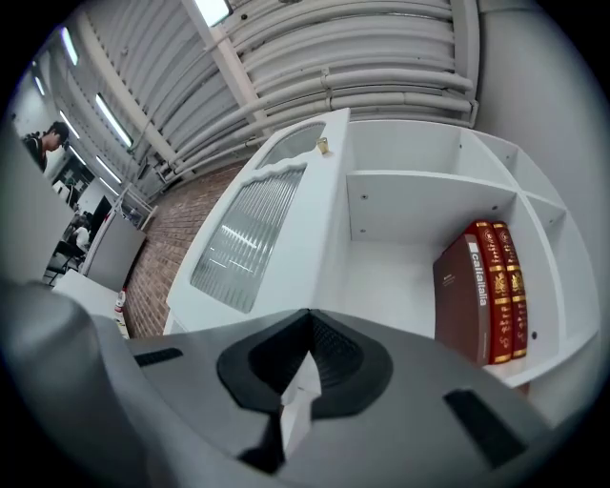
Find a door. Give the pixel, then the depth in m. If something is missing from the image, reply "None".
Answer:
x=252, y=233, 0.222 m
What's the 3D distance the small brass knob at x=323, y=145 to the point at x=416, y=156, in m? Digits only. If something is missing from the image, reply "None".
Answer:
0.424
